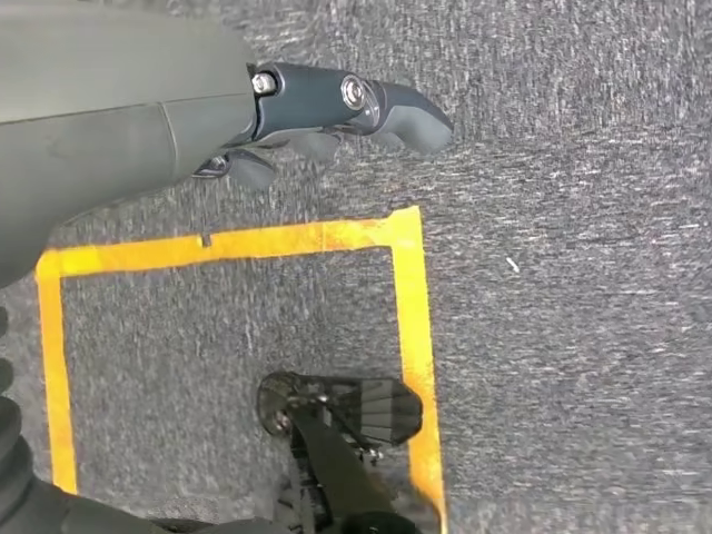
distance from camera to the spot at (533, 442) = 20 inches
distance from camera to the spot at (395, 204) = 20 inches
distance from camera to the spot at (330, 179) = 20 inches
